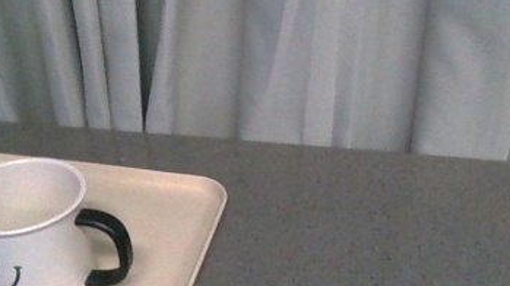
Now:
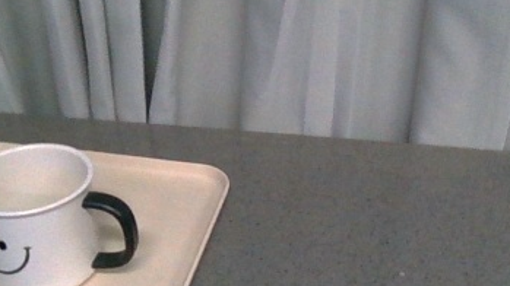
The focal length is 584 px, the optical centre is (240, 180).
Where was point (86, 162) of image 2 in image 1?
[79, 178]
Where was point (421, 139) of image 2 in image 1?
[423, 148]
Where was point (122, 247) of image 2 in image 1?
[116, 264]
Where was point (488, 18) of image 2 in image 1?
[492, 26]
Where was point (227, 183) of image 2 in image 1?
[224, 195]
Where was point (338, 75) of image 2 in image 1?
[338, 83]
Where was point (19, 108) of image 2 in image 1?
[13, 116]
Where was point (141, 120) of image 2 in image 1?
[136, 129]
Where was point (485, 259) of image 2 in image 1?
[490, 275]
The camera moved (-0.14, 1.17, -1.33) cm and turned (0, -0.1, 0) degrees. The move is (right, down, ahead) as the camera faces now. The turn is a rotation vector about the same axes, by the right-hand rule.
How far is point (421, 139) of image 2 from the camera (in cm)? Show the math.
In image 1: (423, 148)
Lens distortion: small
With the camera's turn undone = (423, 148) rotated by (0, 0.1, 0) degrees = (424, 148)
Disparity in y = 148 - 139 = 9 px, too small to triangulate
Estimated depth ≈ 64.5 cm
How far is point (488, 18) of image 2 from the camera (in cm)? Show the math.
In image 1: (492, 26)
Lens distortion: small
With the camera's turn undone = (492, 26) rotated by (0, 0.1, 0) degrees = (493, 26)
Disparity in y = 26 - 18 = 8 px, too small to triangulate
Estimated depth ≈ 53.7 cm
